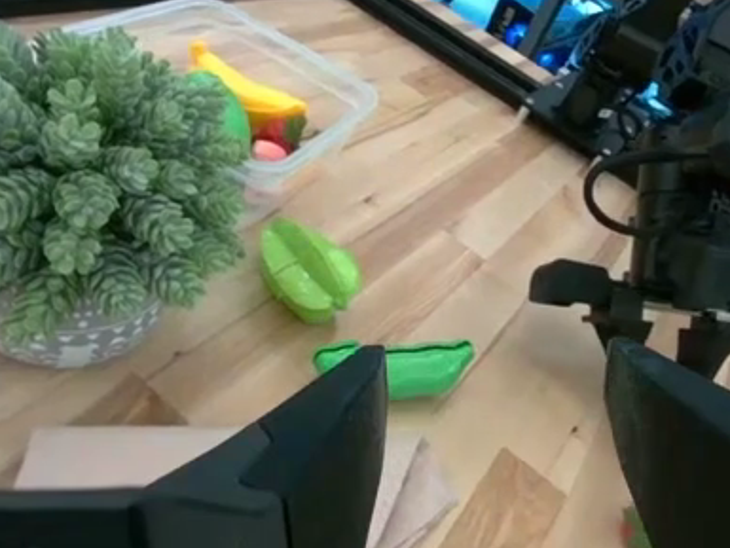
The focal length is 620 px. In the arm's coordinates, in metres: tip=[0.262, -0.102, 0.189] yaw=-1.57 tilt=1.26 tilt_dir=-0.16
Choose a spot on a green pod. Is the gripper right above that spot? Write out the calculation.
Green pod: pixel (427, 366)
Where the gripper would land: below the picture
Gap right in the picture: about 0.068 m
Gap up in the picture: about 0.158 m
Picture right, in the arm's axes = (cos(yaw), sin(yaw)) = (cos(-1.57), sin(-1.57)) = (0.001, -1.000)
Picture up, in the arm's axes = (-sin(yaw), cos(yaw)) = (1.000, 0.001)
Move = gap right * picture right + gap up * picture up = 0.068 * (0.001, -1.000) + 0.158 * (1.000, 0.001) = (0.158, -0.068) m
New position = tip + move = (0.262, -0.102) + (0.158, -0.068) = (0.420, -0.170) m
Distance to move = sqrt(0.158^2 + (-0.068)^2) = 0.172 m
Lined up (within 0.02 m)? 0.172 >= 0.02, so no
